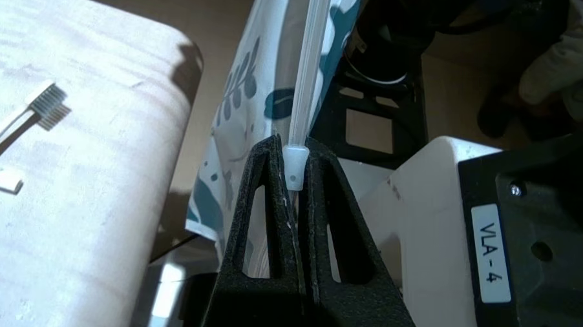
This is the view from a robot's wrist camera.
which farther the spot at x=186, y=287 vs the spot at x=194, y=28:
the spot at x=194, y=28
the spot at x=475, y=109 / the spot at x=220, y=40 distance:
0.93 m
estimated depth of the spot at x=108, y=179:
0.27 m
direct distance the spot at x=186, y=287–the spot at x=216, y=33:
0.88 m
depth difference (the spot at x=220, y=40 farther than the spot at x=161, y=285):
0.63 m
the spot at x=216, y=33 camera range:
1.33 m
